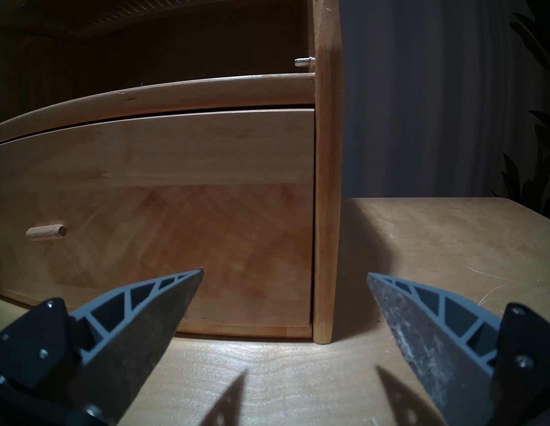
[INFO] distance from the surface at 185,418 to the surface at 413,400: 0.129 m
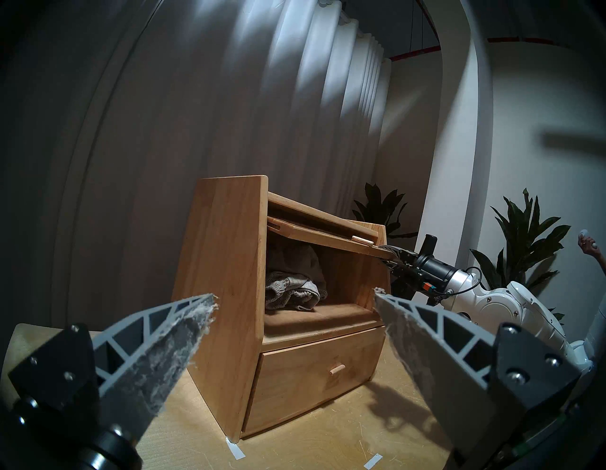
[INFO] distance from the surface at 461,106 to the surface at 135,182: 1.613 m
